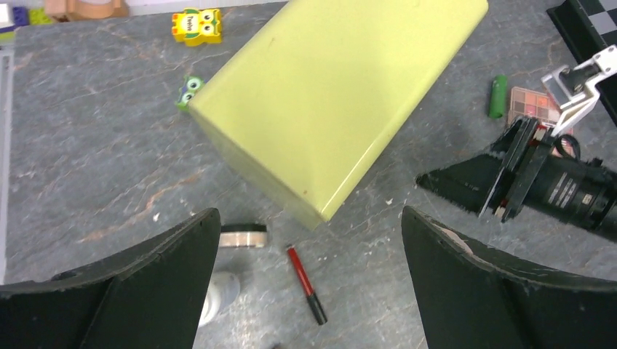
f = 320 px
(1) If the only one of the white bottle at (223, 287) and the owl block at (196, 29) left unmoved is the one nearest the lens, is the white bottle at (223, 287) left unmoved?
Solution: yes
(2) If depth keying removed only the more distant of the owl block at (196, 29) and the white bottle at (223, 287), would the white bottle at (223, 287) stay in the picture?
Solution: yes
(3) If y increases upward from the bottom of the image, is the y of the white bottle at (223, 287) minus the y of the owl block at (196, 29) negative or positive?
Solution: negative
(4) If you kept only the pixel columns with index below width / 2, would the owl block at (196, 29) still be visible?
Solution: yes
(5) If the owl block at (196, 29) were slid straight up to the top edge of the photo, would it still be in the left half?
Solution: yes
